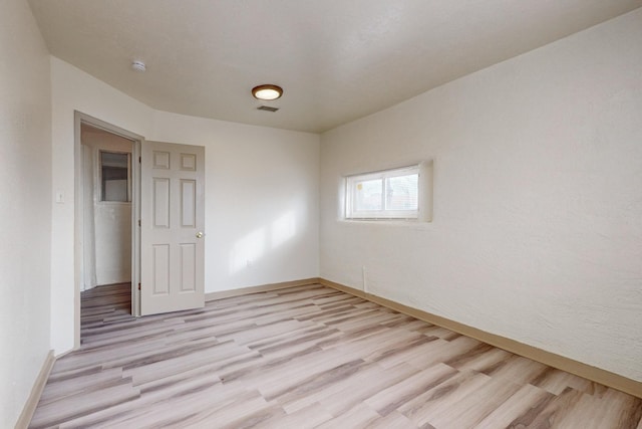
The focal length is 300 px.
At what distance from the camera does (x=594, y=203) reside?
2225mm

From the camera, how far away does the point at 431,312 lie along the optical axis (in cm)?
337

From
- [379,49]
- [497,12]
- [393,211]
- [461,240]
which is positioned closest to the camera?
[497,12]

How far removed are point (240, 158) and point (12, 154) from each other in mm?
2997

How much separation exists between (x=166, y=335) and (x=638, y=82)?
4.35m

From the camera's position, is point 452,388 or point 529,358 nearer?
point 452,388

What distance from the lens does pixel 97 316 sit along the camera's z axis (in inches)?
140

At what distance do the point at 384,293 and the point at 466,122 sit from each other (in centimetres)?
226

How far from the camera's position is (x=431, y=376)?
2.29 meters

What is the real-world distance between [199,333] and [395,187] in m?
2.87

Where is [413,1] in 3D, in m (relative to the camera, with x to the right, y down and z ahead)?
(0.59, -1.34, 1.92)

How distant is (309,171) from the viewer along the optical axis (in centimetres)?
519

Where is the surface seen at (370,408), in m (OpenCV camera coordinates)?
(0.31, 1.22, 1.92)

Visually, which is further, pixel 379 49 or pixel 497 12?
pixel 379 49

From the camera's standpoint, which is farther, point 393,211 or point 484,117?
point 393,211

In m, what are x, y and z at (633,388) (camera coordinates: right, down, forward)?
(2.10, 1.17, 2.05)

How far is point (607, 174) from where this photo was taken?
2.17 meters

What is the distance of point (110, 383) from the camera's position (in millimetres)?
2207

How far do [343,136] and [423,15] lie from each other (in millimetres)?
2691

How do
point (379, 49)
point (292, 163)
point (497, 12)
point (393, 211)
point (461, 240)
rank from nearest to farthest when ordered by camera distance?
point (497, 12), point (379, 49), point (461, 240), point (393, 211), point (292, 163)

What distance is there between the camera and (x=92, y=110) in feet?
9.63

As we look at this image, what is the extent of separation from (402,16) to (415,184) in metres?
2.00

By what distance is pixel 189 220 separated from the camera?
3.89 metres
